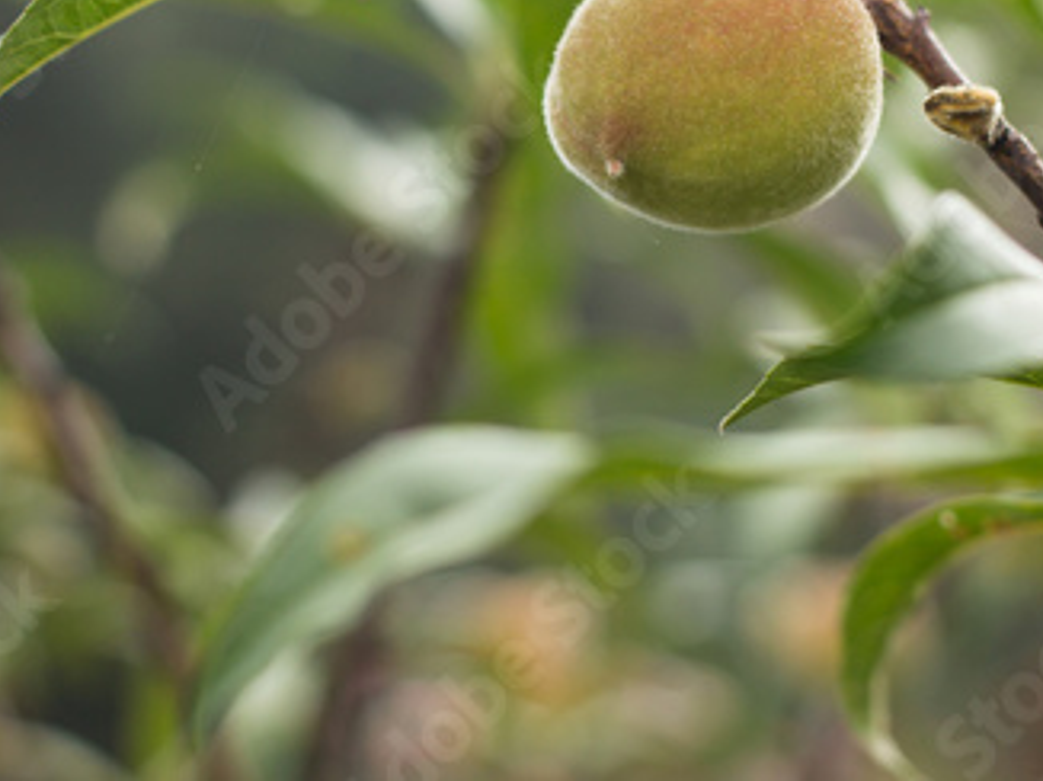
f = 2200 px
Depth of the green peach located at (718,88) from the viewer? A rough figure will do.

11 in

